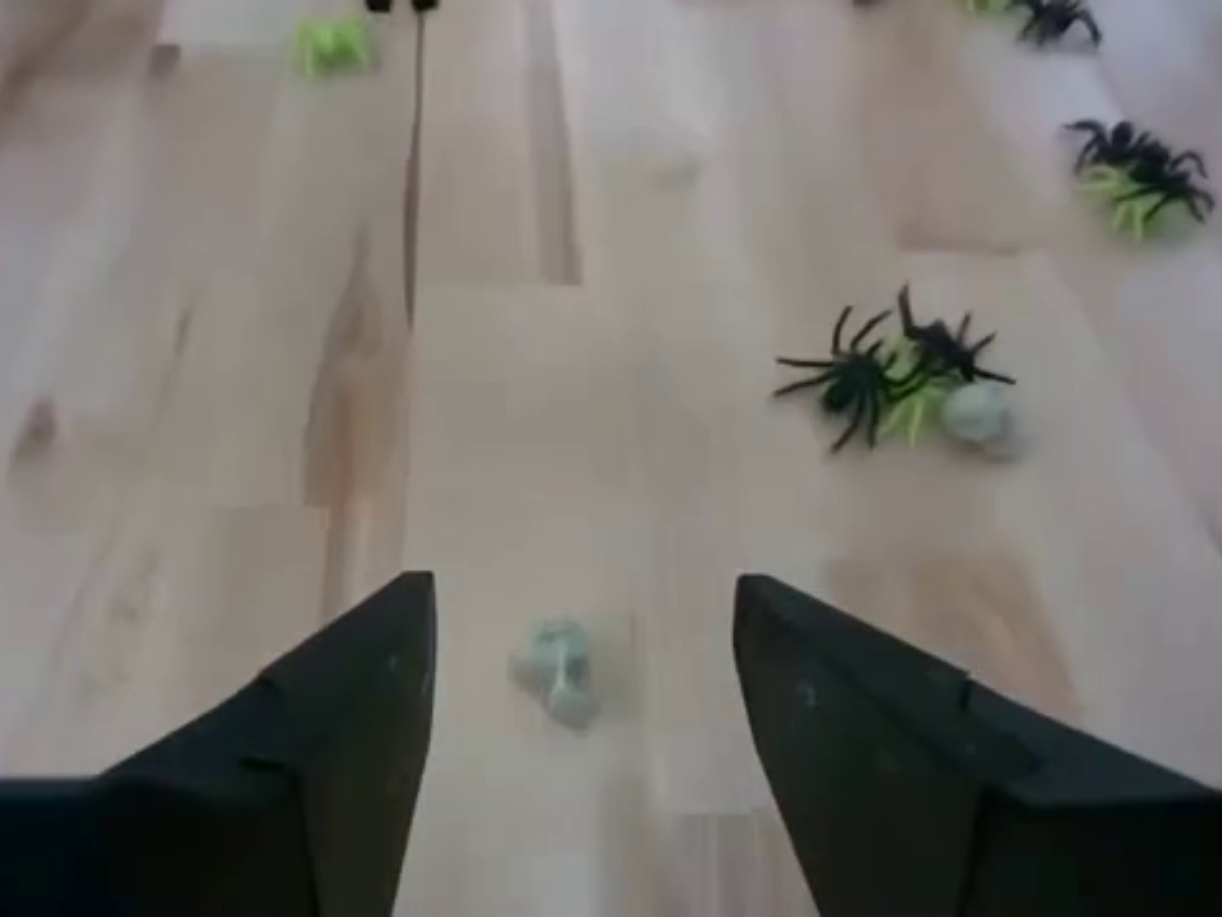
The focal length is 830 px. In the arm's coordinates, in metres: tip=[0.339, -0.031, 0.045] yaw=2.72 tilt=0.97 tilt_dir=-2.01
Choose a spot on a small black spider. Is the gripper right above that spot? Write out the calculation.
Small black spider: at (1121, 149)
Where the gripper would land: (561, 731)
Offset right in the image: about 0.171 m
Offset up in the image: about 0.169 m
Image right, in the arm's axes = (cos(yaw), sin(yaw)) = (cos(2.72), sin(2.72)) = (-0.912, 0.409)
Image up, in the arm's axes = (-sin(yaw), cos(yaw)) = (-0.409, -0.912)
Move = offset right * image right + offset up * image up = 0.171 * (-0.912, 0.409) + 0.169 * (-0.409, -0.912) = (-0.225, -0.084) m
New position = tip + move = (0.339, -0.031) + (-0.225, -0.084) = (0.114, -0.115) m
Length of the move = sqrt((-0.225)^2 + (-0.084)^2) = 0.240 m
Lined up (within 0.02 m)? 0.240 >= 0.02, so no
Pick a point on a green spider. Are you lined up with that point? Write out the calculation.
Green spider: at (334, 39)
Where the gripper would land: (561, 731)
Offset right in the image: about -0.067 m
Offset up in the image: about 0.217 m
Image right, in the arm's axes = (cos(yaw), sin(yaw)) = (cos(2.72), sin(2.72)) = (-0.912, 0.409)
Image up, in the arm's axes = (-sin(yaw), cos(yaw)) = (-0.409, -0.912)
Move = offset right * image right + offset up * image up = -0.067 * (-0.912, 0.409) + 0.217 * (-0.409, -0.912) = (-0.028, -0.225) m
New position = tip + move = (0.339, -0.031) + (-0.028, -0.225) = (0.311, -0.256) m
Length of the move = sqrt((-0.028)^2 + (-0.225)^2) = 0.227 m
Lined up (within 0.02 m)? 0.227 >= 0.02, so no
